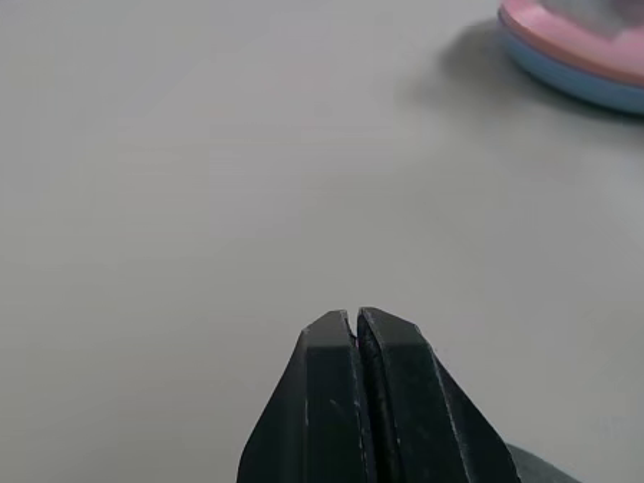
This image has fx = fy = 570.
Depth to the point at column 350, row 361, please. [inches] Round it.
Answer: 3 in
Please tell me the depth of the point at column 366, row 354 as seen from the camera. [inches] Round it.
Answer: 3 in
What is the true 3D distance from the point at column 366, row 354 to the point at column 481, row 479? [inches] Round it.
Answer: 1 in
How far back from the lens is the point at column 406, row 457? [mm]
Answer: 59 mm
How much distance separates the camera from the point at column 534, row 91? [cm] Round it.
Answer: 41 cm
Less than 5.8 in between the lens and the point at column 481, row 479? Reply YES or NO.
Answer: YES
